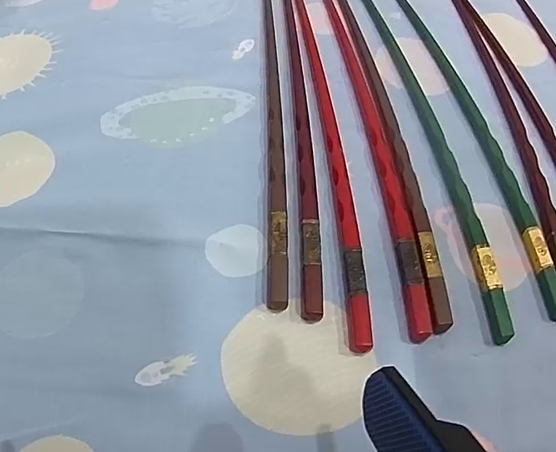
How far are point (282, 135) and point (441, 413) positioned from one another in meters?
0.14

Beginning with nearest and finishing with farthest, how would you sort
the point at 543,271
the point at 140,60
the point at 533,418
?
the point at 533,418 < the point at 543,271 < the point at 140,60

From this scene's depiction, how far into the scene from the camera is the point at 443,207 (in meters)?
0.21

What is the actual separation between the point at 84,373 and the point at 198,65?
0.17m

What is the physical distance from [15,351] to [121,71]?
0.16 metres

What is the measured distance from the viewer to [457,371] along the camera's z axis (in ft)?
0.56

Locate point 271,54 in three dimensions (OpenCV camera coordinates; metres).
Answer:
(-0.001, -0.092, 0.261)

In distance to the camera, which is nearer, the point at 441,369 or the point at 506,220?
the point at 441,369

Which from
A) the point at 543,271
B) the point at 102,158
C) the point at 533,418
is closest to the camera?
the point at 533,418

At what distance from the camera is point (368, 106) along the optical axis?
23.7cm

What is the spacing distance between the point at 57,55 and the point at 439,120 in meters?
0.22

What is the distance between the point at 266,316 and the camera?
0.18m

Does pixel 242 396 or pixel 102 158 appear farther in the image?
pixel 102 158

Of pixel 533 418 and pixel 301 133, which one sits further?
pixel 301 133

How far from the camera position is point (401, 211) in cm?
20.3

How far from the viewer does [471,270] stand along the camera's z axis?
193 mm

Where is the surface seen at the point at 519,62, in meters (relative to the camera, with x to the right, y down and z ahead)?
(0.152, -0.096, 0.269)

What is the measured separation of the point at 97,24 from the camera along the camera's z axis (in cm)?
28.2

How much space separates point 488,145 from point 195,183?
0.14 metres

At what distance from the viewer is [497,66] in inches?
10.46

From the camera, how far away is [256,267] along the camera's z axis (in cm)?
19.2

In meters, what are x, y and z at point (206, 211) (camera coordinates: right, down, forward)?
(-0.030, -0.006, 0.205)

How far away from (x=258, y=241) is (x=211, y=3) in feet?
0.58
